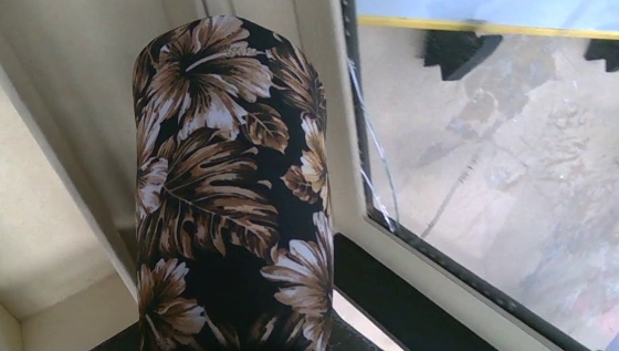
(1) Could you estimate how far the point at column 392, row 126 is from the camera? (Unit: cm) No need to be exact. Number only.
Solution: 28
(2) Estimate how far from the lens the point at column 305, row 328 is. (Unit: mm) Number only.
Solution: 85
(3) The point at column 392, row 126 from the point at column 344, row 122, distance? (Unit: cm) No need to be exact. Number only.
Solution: 11
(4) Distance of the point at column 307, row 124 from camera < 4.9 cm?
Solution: no
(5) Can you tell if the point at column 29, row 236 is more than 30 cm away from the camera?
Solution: no
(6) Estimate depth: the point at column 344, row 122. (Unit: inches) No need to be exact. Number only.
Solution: 7
